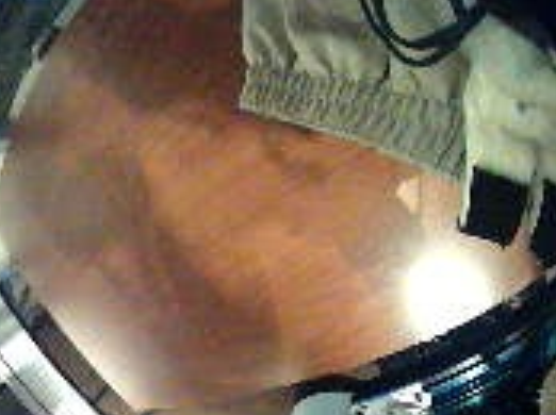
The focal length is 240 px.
how far away is the spot at (84, 269) from the camera in this shot
Use a full sentence.
Answer: The spot at (84, 269) lies at roughly 29.2 centimetres from the camera.
Could you estimate how far the spot at (161, 237) is from the camera? Use a full sentence.
Answer: The distance from the camera to the spot at (161, 237) is 26.5 centimetres.
If you stretched a string from the spot at (52, 403) straight to the spot at (84, 269), how long would it be? Use a full sentence.
Answer: The real-world distance between the spot at (52, 403) and the spot at (84, 269) is approximately 99.6 centimetres.
Find the distance between the spot at (385, 368) and the camera. Use a full sentence.
Answer: In this image, the depth of the spot at (385, 368) is roughly 51.2 centimetres.
which is deeper the spot at (52, 403) or the spot at (177, 241)
Use a full sentence.
Answer: Out of the spot at (52, 403) and the spot at (177, 241), the one further from the camera is the spot at (52, 403).
